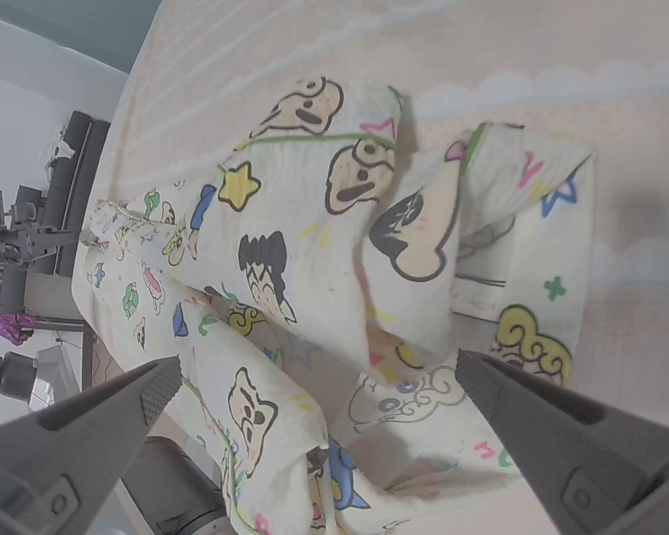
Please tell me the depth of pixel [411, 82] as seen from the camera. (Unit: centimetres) Looks like 13.7 cm.
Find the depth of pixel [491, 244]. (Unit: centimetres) Estimated at 11.4 cm.
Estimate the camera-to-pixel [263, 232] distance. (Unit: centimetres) 12.2 cm or so.
